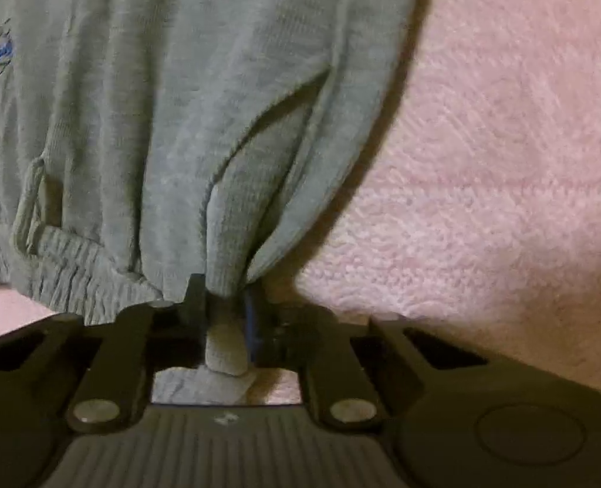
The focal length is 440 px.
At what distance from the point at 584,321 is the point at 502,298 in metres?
0.028

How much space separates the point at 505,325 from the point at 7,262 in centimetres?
29.6

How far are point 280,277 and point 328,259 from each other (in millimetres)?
19

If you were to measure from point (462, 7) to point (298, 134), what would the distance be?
6.6cm

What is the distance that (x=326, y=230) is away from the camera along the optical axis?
14.0 cm

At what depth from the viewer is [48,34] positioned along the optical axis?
238mm

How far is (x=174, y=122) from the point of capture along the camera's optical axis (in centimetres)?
17.0

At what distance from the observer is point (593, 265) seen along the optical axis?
0.105 metres

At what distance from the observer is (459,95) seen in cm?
12.0

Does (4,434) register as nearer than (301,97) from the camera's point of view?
Yes

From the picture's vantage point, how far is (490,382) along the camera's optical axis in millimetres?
74

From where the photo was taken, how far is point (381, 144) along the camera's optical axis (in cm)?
13.2

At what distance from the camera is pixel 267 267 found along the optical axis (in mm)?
142

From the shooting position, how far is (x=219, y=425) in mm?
65

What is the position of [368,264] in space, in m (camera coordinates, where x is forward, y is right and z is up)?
(0.139, 0.022, -0.007)

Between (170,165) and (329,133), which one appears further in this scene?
(170,165)

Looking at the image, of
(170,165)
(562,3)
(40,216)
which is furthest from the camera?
(40,216)

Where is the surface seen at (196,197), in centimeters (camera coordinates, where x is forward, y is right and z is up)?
(14.6, -3.5, 1.6)

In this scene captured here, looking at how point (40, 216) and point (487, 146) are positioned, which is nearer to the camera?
point (487, 146)

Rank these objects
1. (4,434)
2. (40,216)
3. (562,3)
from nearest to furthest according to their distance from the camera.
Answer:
1. (4,434)
2. (562,3)
3. (40,216)

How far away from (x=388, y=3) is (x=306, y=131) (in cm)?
4.9

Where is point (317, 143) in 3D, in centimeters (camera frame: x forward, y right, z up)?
(13.0, 0.6, 3.0)

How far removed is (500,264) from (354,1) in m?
0.091
